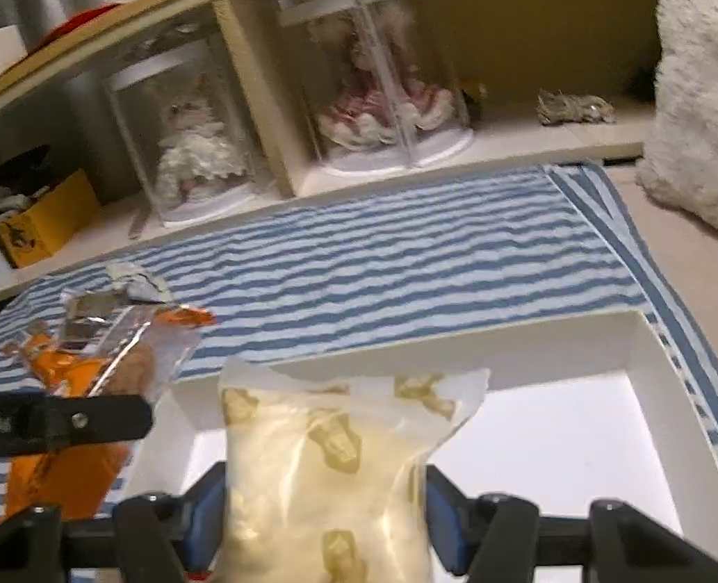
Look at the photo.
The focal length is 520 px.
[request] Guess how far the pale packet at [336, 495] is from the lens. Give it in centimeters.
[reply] 12.1
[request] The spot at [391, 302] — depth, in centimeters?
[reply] 41.6
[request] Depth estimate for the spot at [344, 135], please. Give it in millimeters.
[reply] 614
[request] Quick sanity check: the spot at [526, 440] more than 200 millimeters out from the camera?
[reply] Yep
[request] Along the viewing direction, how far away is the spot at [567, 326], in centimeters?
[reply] 30.1
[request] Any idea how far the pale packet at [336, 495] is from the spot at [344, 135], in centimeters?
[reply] 55.0
